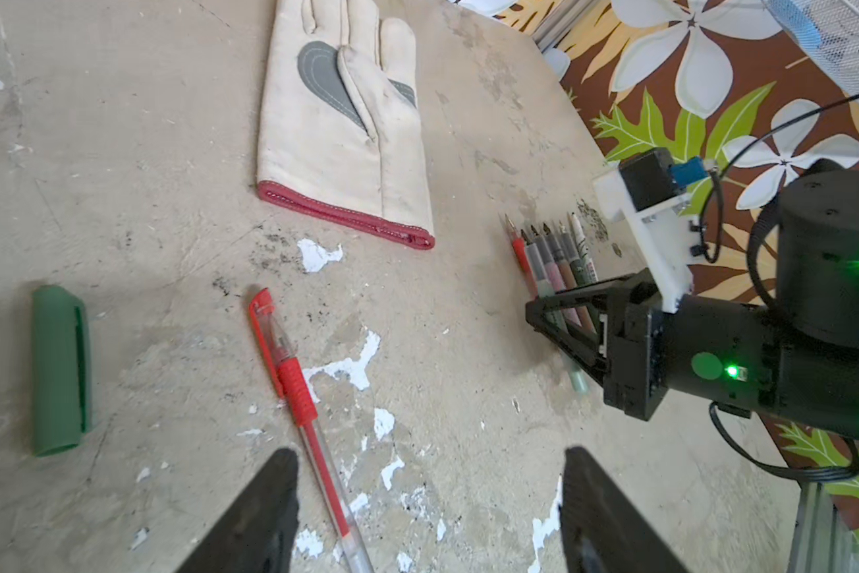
(1) what depth is the red pen seen at (273, 342) at
Use centimeters.
Solution: 21.6
(2) sideways offset the red pen seen at (273, 342) vs gripper
Use centimeters. Use signs: + is right.
Solution: -7.5
